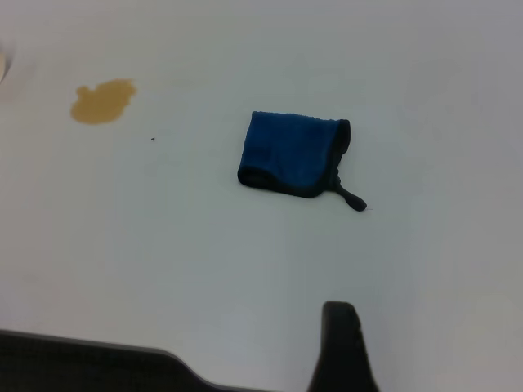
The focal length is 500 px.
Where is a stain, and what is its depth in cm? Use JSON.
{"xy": [101, 100], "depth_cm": 61.7}
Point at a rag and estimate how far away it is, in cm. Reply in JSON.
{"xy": [294, 156], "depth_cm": 55.7}
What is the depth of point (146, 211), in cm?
53.5
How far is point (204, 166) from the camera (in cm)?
56.6
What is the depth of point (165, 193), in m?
0.546
